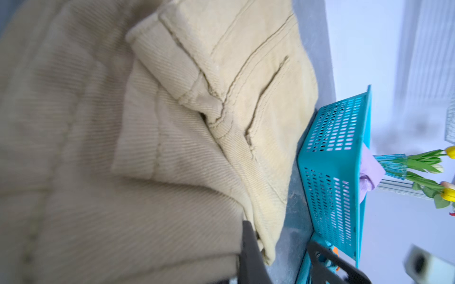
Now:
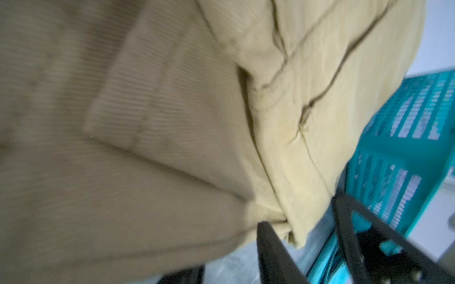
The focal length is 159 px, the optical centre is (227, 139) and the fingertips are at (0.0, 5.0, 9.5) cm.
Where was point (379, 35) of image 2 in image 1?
[280, 83]
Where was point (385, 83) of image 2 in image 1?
[301, 111]
